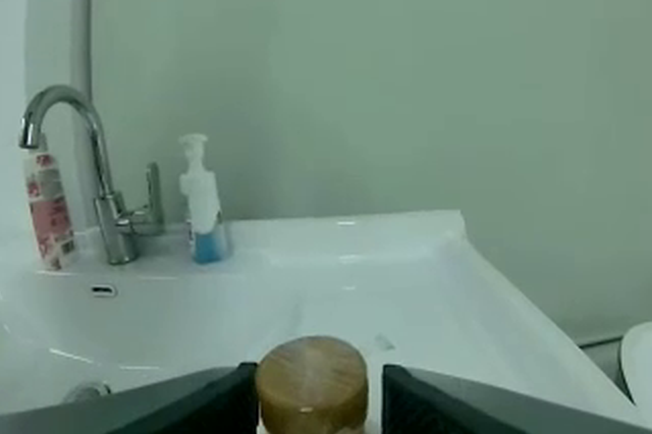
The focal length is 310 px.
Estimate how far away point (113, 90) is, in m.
0.588
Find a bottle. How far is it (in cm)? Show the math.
Location: (206, 233)
Edge pixels: (192, 134), (212, 261)
Size in pixels = √((212 − 192)² + (261 − 134)²) = 129 px
Real size ≈ 16.5 cm
Depth = focal length × real size / size in pixels = 310 × 16.5 / 129 = 39.7 cm
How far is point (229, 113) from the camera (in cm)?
56.5
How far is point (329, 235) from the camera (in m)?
0.428
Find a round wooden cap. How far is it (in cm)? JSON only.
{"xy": [298, 408], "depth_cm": 7.9}
